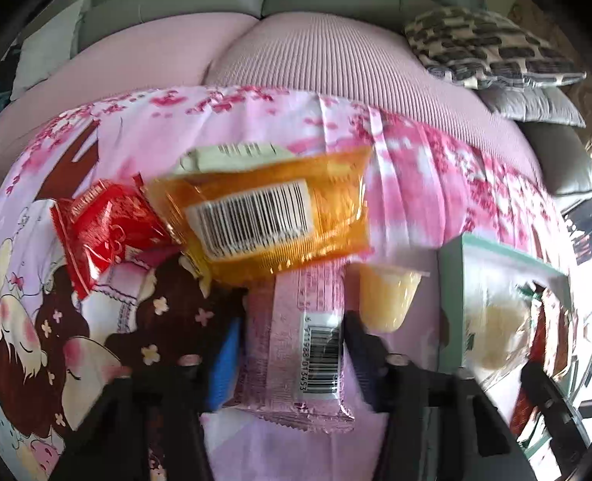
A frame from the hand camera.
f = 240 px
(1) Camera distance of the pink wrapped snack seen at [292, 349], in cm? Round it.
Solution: 9 centimeters.
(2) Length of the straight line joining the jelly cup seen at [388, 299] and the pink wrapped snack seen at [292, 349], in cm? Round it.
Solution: 6 centimeters.
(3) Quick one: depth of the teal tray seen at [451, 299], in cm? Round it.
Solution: 13 centimeters.
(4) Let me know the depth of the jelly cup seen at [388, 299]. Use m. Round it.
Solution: 0.11 meters.
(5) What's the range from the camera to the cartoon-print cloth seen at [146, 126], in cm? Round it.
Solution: 17 centimeters.
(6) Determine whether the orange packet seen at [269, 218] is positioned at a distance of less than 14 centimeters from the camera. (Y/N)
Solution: Y.
